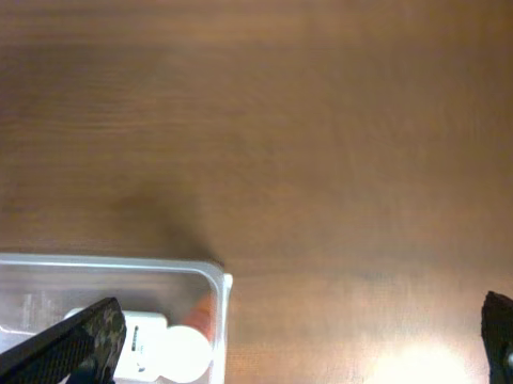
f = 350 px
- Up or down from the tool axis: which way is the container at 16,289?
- down
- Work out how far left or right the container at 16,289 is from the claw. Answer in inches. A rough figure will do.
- 11 in to the left
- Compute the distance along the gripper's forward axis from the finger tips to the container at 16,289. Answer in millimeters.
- 209 mm
